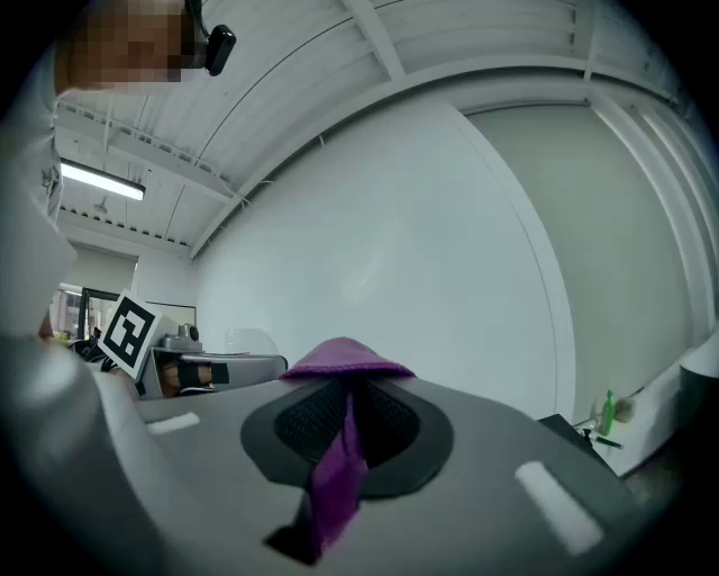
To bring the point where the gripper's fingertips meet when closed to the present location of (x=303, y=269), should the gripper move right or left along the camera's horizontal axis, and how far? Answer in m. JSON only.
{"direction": "left", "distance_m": 0.352}

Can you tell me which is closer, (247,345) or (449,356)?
(449,356)

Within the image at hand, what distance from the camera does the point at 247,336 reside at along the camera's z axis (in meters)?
1.047

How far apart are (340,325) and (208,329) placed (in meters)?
2.194

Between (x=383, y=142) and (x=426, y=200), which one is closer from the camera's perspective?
(x=426, y=200)

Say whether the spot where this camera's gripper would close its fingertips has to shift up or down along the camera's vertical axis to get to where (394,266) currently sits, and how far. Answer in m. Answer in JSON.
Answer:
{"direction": "up", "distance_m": 0.143}

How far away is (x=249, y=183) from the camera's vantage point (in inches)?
55.40

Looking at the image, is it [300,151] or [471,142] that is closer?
[471,142]

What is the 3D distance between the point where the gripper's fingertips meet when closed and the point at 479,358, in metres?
0.696

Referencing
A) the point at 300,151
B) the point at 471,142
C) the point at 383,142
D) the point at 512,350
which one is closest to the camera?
the point at 512,350

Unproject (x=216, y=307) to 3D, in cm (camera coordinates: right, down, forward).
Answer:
(-176.6, 27.4, 171.0)

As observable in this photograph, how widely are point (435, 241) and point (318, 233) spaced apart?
69.9cm

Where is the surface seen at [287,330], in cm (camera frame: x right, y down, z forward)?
(-48.0, 29.4, 104.4)

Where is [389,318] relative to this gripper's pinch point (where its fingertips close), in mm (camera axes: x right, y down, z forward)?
(138, 99, 647)

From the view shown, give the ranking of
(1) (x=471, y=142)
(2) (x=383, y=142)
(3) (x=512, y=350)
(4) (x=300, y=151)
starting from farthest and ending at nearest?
1. (4) (x=300, y=151)
2. (2) (x=383, y=142)
3. (1) (x=471, y=142)
4. (3) (x=512, y=350)

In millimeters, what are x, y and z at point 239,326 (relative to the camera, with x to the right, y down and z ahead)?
(-1110, 383, 1354)

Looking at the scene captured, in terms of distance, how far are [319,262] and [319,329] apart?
388 mm

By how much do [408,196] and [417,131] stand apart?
0.533m

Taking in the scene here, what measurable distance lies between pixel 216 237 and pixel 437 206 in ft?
9.695

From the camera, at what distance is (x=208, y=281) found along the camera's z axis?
200.2cm

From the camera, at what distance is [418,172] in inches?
31.00

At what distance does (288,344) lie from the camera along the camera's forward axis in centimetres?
102.1

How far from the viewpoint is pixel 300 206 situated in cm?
117.9

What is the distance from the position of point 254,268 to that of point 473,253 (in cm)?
157.9

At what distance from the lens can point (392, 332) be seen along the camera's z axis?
2.413 ft

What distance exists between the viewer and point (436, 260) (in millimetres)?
695

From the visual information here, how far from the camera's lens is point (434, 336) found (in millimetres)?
654
